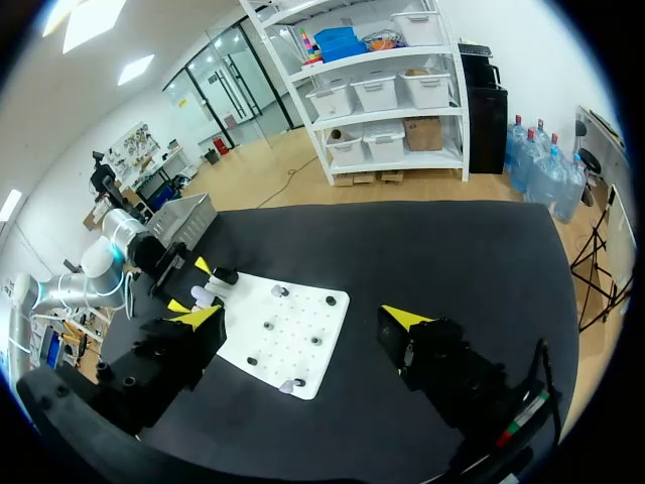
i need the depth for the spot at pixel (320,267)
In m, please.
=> 0.346 m
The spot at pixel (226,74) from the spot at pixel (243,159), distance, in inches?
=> 73.3 in
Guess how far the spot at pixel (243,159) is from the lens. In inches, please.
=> 130.9 in
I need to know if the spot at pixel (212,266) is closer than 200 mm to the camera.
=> No
